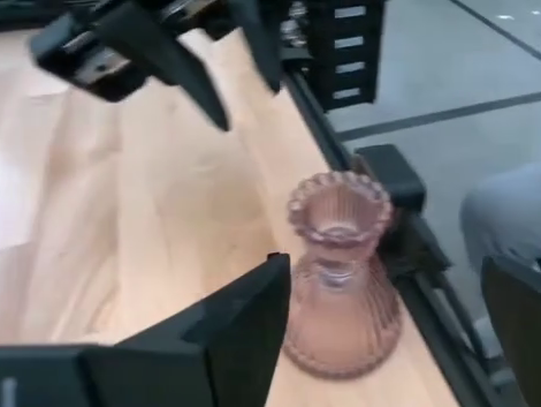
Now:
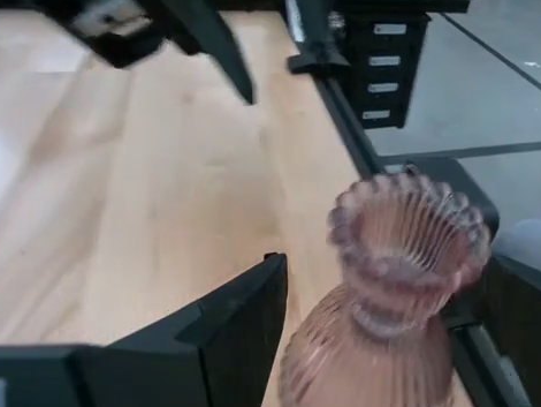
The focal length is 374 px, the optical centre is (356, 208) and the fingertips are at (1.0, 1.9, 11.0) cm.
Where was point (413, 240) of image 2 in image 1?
[347, 217]
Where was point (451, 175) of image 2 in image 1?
[388, 162]
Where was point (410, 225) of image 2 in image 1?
[345, 205]
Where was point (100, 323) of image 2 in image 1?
[134, 308]
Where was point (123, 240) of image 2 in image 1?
[140, 237]
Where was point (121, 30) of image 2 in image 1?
[112, 70]
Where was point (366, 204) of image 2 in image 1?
[312, 196]
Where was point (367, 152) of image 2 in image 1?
[331, 137]
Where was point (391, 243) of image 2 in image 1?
[334, 218]
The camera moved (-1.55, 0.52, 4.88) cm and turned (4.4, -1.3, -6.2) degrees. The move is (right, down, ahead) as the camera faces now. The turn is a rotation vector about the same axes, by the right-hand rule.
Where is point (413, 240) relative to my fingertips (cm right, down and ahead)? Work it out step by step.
Match in image 1: (347, 217)
Lens distortion: small
With the camera's turn undone = (347, 217) rotated by (-4.4, 1.3, 6.2) degrees = (353, 245)
Shift in x = 353 - 413 = -60 px
Pixels from centre = 353 - 356 = -3 px
Depth = (focal length · move right - pixels from centre · move ahead) / shift = (374 · (-1.55) - (-3) · 4.88) / (-60) = (-579.7 - (-14.64)) / (-60) = -565.06 / (-60) = 9.4 cm
Right of the camera = (x - centre x) · depth / focal length = (413 - 356) · 9.4 / 374 = 1.4 cm
Down from the camera = (y - centre y) · depth / focal length = (240 - 208) · 9.4 / 374 = 0.8 cm
Offset = (right, down, depth) - fingertips = (1.4, 0.8, 9.4) - (1.0, 1.9, 11.0) = (0.4, -1.1, -1.6) cm
Between the fingers? maybe
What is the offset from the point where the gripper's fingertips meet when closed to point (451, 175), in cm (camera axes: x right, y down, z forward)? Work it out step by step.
Match in image 1: (388, 162)
Lens distortion: small
With the camera's turn undone = (388, 162) rotated by (-4.4, 1.3, 6.2) degrees = (400, 195)
Shift in x = 400 - 451 = -51 px
Pixels from centre = 400 - 356 = 44 px
Depth = (focal length · move right - pixels from centre · move ahead) / shift = (374 · (-1.55) - 44 · 4.88) / (-51) = (-579.7 - 214.72) / (-51) = -794.42 / (-51) = 15.6 cm
Right of the camera = (x - centre x) · depth / focal length = (451 - 356) · 15.6 / 374 = 4.0 cm
Down from the camera = (y - centre y) · depth / focal length = (175 - 208) · 15.6 / 374 = -1.4 cm
Offset = (right, down, depth) - fingertips = (4.0, -1.4, 15.6) - (1.0, 1.9, 11.0) = (3.0, -3.3, 4.6) cm
Between the fingers? no
